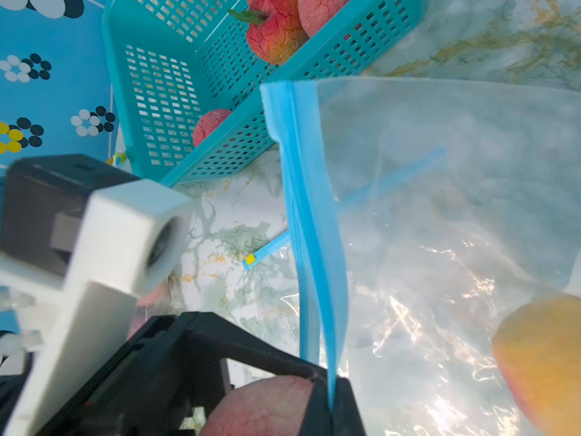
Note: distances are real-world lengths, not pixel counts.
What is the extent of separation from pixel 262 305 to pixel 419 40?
301mm

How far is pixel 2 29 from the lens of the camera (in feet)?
1.649

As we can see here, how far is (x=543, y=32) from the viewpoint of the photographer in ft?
0.723

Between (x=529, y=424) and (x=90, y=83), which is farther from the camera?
(x=90, y=83)

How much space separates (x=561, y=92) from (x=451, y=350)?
20.5 cm

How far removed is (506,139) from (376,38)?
0.433ft

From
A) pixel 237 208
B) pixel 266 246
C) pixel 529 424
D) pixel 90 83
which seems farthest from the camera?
pixel 90 83

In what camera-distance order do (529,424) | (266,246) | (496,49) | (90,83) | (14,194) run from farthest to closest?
(90,83)
(266,246)
(496,49)
(529,424)
(14,194)

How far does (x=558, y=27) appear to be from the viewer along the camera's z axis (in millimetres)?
215

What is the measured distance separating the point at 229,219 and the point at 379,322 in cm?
22.0

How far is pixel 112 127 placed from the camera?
24.96 inches

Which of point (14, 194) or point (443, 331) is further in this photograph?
point (443, 331)

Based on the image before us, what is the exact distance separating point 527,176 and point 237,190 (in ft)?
0.989

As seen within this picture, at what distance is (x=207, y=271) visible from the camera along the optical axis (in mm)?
414

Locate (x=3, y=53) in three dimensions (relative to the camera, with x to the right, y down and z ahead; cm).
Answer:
(-42.9, -23.0, 50.8)

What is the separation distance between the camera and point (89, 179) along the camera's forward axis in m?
0.096

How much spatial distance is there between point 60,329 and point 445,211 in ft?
0.841

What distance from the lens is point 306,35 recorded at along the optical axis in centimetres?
31.0

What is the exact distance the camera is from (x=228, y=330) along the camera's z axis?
0.511ft

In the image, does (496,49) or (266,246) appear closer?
(496,49)

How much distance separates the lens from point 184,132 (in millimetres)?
398

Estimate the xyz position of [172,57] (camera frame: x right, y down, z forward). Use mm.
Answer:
(-161, -208, 446)

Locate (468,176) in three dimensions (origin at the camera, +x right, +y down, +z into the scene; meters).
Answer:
(0.150, -0.033, 0.243)
